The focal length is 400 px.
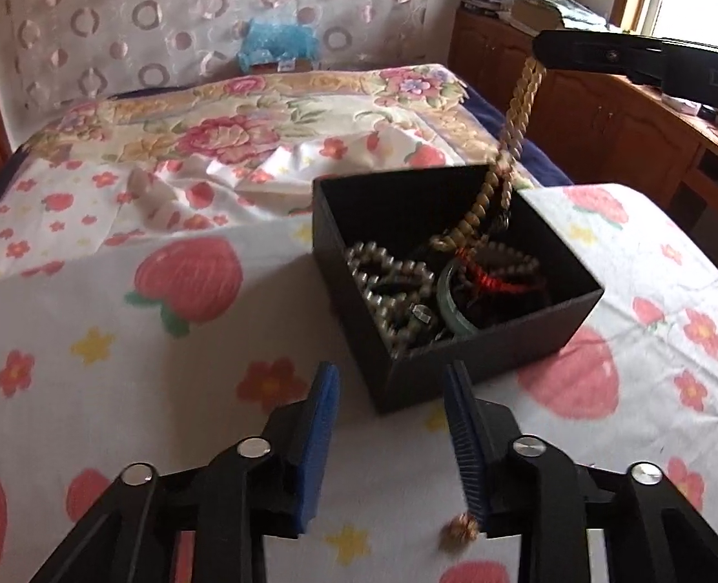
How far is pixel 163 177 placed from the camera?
731mm

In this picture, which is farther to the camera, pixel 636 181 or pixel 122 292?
pixel 636 181

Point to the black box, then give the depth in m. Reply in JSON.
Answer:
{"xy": [522, 332], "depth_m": 0.173}

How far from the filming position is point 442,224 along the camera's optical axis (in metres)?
0.267

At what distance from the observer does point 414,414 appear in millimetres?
192

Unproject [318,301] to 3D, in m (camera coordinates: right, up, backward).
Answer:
(-0.024, -0.006, -0.237)

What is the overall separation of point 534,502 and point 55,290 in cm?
29.9

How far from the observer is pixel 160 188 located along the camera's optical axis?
69.9 cm

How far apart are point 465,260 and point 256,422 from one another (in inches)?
5.73

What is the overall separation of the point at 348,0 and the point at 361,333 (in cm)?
197.6

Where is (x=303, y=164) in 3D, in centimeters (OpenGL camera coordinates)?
(-12.1, 26.9, -81.6)

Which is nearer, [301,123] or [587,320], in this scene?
[587,320]

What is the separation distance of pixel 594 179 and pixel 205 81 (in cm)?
180.4

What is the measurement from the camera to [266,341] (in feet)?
0.706

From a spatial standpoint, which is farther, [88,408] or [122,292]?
[122,292]

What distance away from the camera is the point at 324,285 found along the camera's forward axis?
0.805 feet

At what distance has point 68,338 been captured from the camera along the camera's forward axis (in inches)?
7.83

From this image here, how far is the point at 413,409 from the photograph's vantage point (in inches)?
7.63
